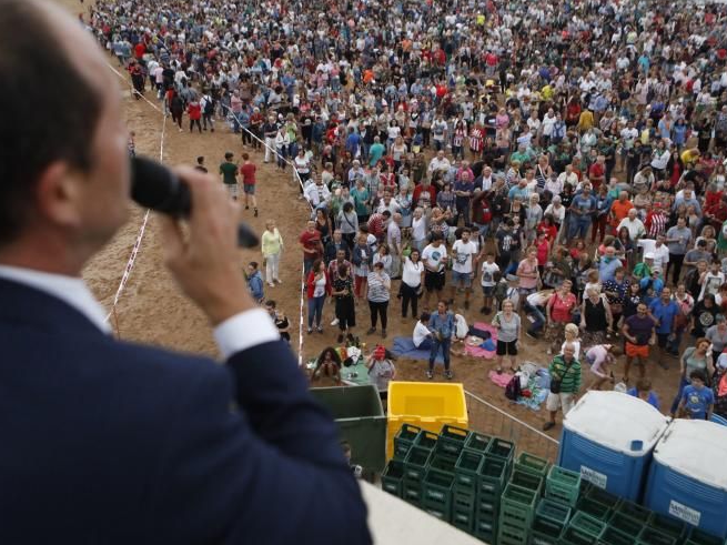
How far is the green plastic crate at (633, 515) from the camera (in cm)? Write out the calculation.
Opposite edges: (615, 510), (646, 521)
Physical size ≈ 33.0 cm
Size in the image = sqrt((646 - 615)^2 + (521 - 510)^2) = 33 px
Focal length ≈ 670 px
Depth = focal length * physical size / size in the image = 670 * 33.0 / 33 = 670.0 cm
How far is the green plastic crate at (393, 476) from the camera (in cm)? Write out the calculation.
Opposite edges: (395, 460), (393, 495)
Physical size ≈ 37.9 cm
Size in the image = sqrt((395 - 393)^2 + (495 - 460)^2) = 35 px
Depth = focal length * physical size / size in the image = 670 * 37.9 / 35 = 725.5 cm
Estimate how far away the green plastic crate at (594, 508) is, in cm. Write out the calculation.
Opposite edges: (579, 499), (610, 510)
Physical size ≈ 33.8 cm
Size in the image = sqrt((610 - 579)^2 + (510 - 499)^2) = 33 px
Depth = focal length * physical size / size in the image = 670 * 33.8 / 33 = 686.2 cm
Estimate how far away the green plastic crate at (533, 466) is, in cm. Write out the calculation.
Opposite edges: (516, 459), (548, 470)
Physical size ≈ 36.5 cm
Size in the image = sqrt((548 - 516)^2 + (470 - 459)^2) = 34 px
Depth = focal length * physical size / size in the image = 670 * 36.5 / 34 = 719.3 cm
